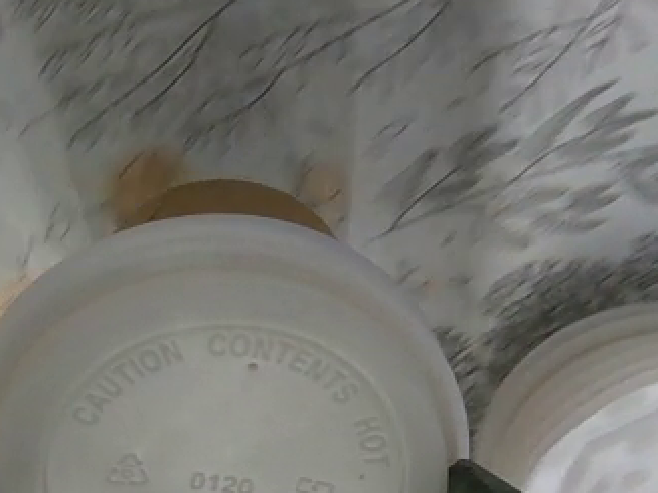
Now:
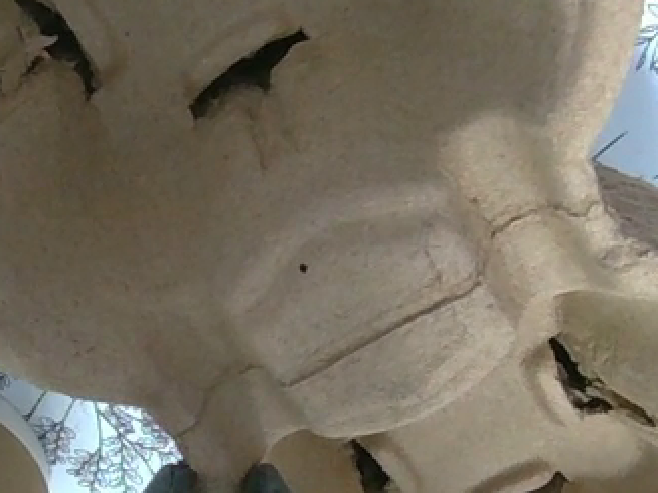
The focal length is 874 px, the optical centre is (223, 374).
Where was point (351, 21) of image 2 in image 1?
out of view
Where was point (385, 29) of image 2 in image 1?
out of view
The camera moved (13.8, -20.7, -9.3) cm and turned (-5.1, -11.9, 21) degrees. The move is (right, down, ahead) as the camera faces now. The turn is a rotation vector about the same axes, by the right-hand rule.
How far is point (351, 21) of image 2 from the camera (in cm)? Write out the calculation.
Same point in image 1: out of view, so can't triangulate
Depth by eye ≈ 12.6 cm
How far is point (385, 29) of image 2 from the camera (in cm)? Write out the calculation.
Same point in image 1: out of view, so can't triangulate
Depth by eye ≈ 12.4 cm
